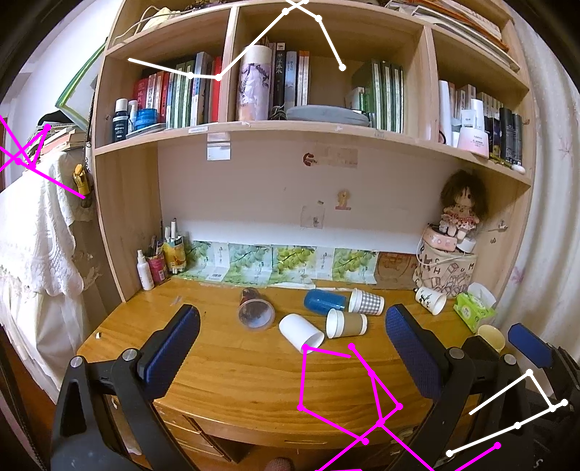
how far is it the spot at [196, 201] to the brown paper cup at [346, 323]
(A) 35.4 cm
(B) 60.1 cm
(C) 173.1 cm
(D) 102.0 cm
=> (B) 60.1 cm
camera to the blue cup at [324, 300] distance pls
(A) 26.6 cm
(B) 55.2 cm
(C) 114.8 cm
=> (B) 55.2 cm
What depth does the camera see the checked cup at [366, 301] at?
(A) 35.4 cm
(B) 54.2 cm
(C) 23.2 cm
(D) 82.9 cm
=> (B) 54.2 cm
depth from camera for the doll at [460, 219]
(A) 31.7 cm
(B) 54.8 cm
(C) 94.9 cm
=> (B) 54.8 cm
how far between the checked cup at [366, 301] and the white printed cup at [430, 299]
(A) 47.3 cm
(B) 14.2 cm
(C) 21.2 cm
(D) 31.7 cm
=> (C) 21.2 cm
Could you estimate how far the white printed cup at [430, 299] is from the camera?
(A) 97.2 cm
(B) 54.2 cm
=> (B) 54.2 cm
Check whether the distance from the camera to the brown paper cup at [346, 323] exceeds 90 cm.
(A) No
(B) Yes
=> (A) No
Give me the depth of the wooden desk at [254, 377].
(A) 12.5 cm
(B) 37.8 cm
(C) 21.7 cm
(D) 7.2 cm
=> (B) 37.8 cm
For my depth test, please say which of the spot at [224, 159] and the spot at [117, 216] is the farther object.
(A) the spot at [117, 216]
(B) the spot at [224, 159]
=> (B) the spot at [224, 159]
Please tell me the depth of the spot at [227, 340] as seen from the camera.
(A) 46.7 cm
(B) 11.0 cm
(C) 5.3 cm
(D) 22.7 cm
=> (A) 46.7 cm
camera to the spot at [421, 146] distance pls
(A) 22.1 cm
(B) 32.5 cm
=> (B) 32.5 cm
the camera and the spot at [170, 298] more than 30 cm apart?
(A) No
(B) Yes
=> (B) Yes
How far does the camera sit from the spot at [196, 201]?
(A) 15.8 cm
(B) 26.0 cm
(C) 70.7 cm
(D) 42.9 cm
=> (C) 70.7 cm
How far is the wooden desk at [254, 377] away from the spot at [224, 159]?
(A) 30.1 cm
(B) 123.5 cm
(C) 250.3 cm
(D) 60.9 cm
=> (D) 60.9 cm
